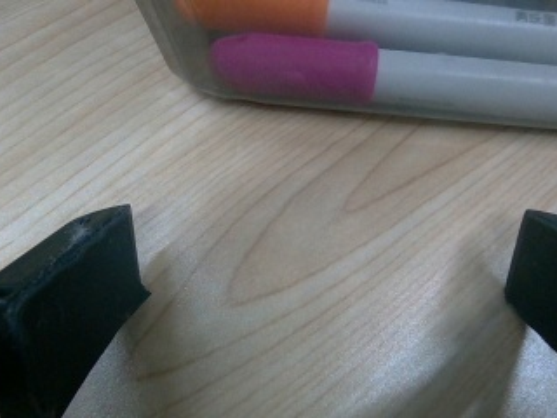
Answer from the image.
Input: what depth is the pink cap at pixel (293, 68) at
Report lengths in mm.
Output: 105
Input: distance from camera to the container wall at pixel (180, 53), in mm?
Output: 110
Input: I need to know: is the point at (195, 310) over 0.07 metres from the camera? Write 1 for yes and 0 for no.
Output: 1
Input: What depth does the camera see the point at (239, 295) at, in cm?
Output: 9.8
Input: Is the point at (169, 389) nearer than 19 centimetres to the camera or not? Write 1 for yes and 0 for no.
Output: 1
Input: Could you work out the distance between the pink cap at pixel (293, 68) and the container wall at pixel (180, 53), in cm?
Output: 3.4
